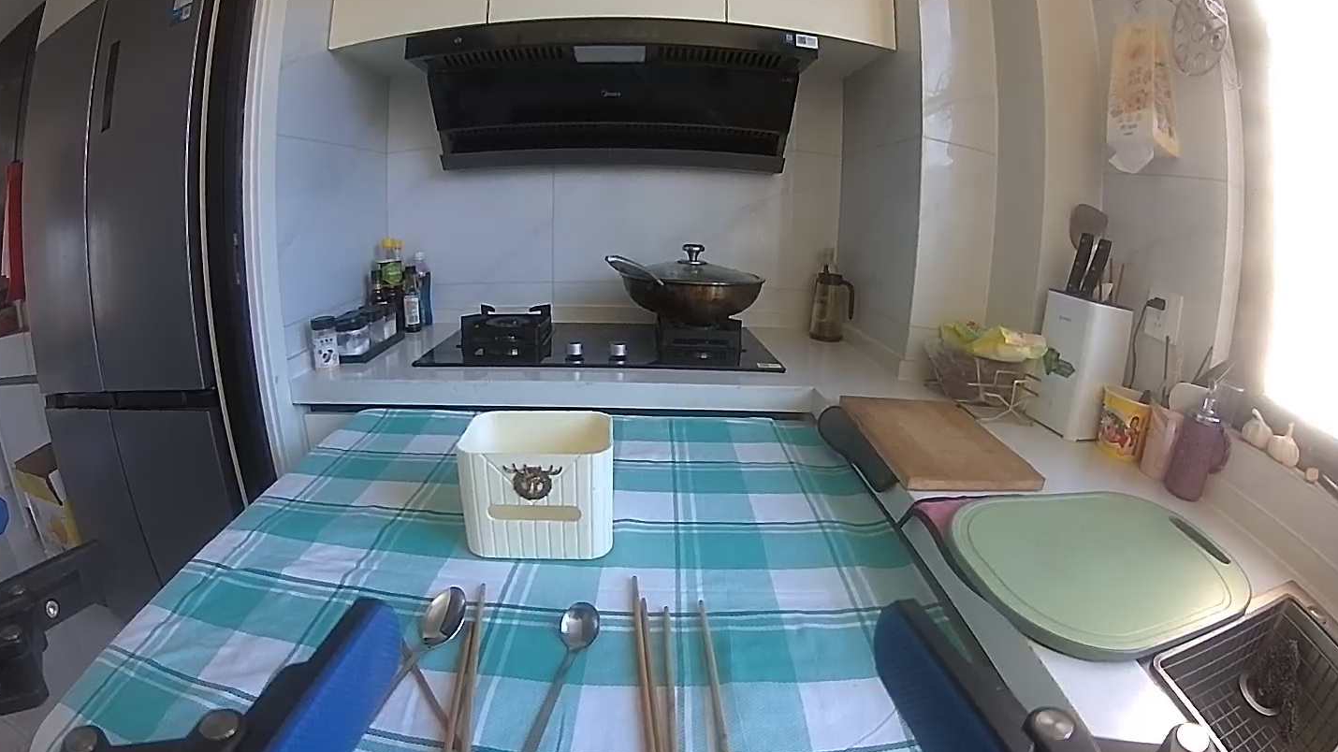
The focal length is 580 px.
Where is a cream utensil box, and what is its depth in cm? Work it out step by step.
Position in the image: (532, 474)
Edges: (459, 484), (612, 484)
Apparent size = 612 - 459 = 153 px
Actual size ≈ 15.6 cm
Depth = focal length · actual size / apparent size = 580 · 15.6 / 153 = 59.1 cm
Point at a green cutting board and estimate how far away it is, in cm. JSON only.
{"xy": [1099, 575], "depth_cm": 41.3}
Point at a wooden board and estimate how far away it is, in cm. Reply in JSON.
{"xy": [933, 444], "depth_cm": 71.1}
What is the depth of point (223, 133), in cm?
75.5
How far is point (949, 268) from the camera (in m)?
1.013
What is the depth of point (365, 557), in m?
0.579
